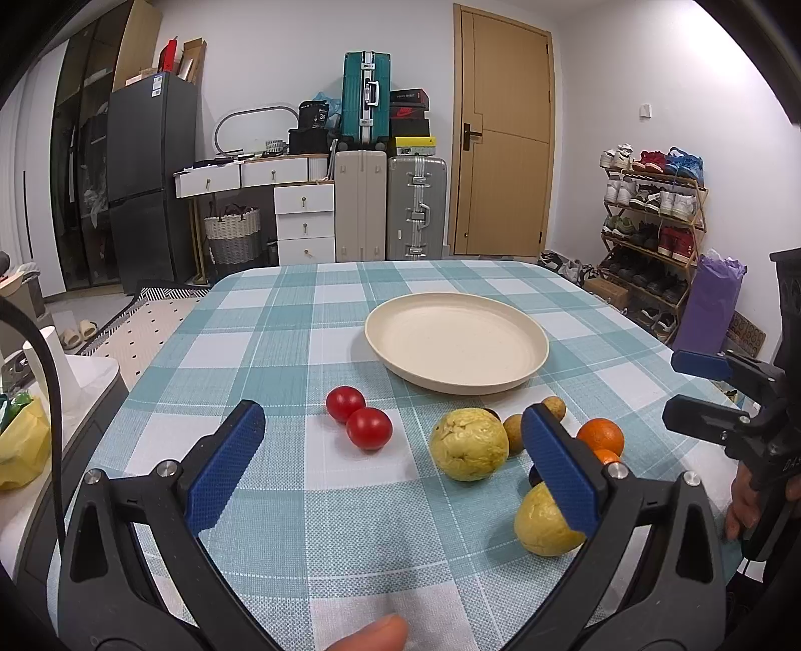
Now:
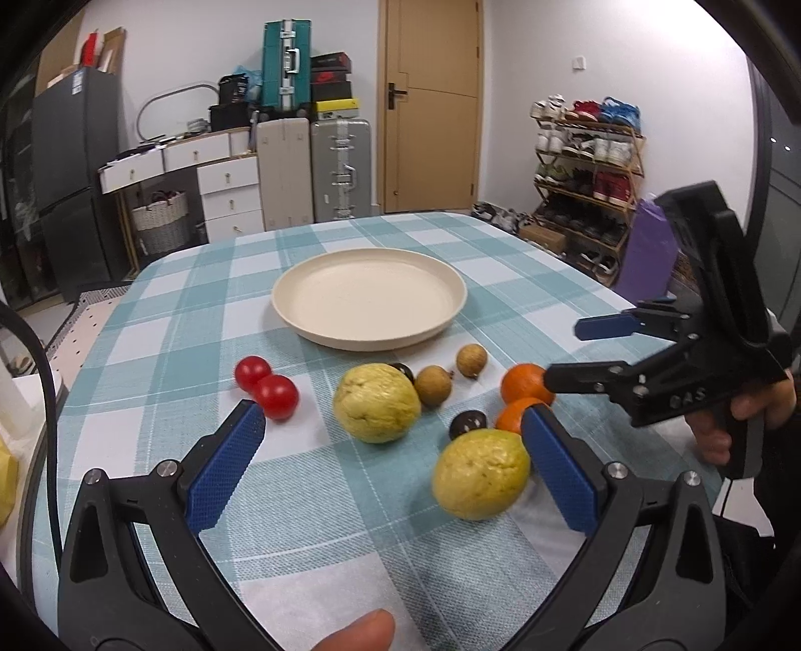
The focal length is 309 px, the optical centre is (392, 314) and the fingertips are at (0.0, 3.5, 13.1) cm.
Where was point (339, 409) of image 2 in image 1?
[438, 447]
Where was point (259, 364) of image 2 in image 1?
[354, 395]
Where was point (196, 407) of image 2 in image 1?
[280, 426]
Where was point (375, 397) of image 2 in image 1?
[476, 439]
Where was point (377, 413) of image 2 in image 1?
[476, 454]
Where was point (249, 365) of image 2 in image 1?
[344, 394]
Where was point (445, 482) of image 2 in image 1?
[532, 520]
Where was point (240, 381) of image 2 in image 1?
[332, 409]
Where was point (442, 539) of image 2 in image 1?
[514, 572]
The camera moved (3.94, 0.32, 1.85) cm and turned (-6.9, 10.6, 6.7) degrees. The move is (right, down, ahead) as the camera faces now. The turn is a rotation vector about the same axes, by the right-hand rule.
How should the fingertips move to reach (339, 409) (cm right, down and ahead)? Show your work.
In image 1: (438, 447)
Lens distortion: too large to triangulate
Estimated depth ~ 20.1 cm
Right of the camera ~ -3.6 cm
Down from the camera ~ 6.5 cm
From the fingertips = (right, down, depth) - fingertips = (-3.6, 6.5, 20.1) - (0.0, 3.5, 13.1) = (-3.6, 3.0, 7.0) cm
Would the fingertips close on that exact spot? no
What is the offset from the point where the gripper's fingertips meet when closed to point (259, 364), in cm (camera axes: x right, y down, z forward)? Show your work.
In image 1: (354, 395)
Lens distortion: too large to triangulate
Estimated depth ~ 24.8 cm
Right of the camera ~ -11.5 cm
Down from the camera ~ 4.4 cm
From the fingertips = (right, down, depth) - fingertips = (-11.5, 4.4, 24.8) - (0.0, 3.5, 13.1) = (-11.5, 0.9, 11.7) cm
Would the fingertips close on that exact spot? no
